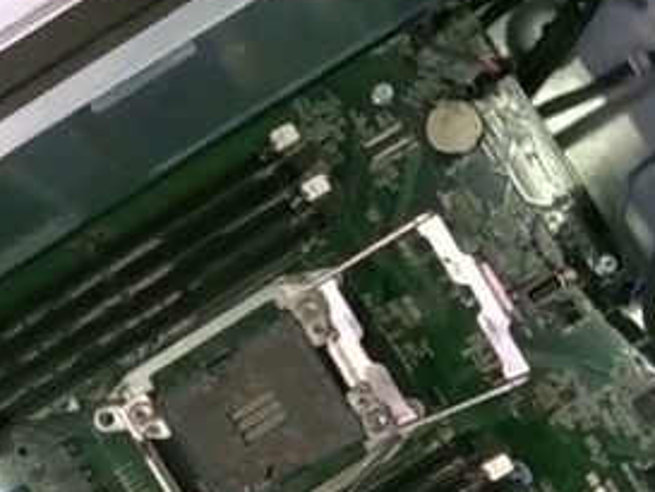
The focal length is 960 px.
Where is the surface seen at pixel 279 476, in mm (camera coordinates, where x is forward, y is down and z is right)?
(335, 82, -17)

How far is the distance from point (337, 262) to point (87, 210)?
90 mm

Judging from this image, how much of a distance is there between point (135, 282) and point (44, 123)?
0.15 m

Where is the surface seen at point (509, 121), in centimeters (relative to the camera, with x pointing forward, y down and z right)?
(35.3, -4.5, 6.6)

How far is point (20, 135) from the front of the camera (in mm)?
193

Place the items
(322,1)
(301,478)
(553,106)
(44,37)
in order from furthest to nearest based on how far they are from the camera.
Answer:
1. (553,106)
2. (301,478)
3. (322,1)
4. (44,37)

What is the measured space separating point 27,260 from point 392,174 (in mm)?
136

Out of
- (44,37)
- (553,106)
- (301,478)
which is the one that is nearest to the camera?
(44,37)

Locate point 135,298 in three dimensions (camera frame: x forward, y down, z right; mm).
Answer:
(339, 19, -69)

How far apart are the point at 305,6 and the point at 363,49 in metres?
0.09

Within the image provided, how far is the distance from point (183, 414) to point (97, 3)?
0.585 feet

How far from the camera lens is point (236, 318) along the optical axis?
1.117 feet

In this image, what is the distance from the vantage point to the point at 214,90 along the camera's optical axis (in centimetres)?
28.8

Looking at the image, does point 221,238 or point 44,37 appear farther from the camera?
point 221,238

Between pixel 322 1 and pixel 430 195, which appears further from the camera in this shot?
pixel 430 195

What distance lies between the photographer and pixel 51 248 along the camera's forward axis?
13.42 inches

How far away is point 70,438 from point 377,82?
0.17m

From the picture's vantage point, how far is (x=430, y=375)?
0.34m

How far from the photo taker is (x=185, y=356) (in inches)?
13.30

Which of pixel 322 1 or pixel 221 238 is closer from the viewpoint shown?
pixel 322 1

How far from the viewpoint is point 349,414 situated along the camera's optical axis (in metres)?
0.34

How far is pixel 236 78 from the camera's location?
29.1 centimetres

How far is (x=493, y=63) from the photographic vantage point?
1.119ft
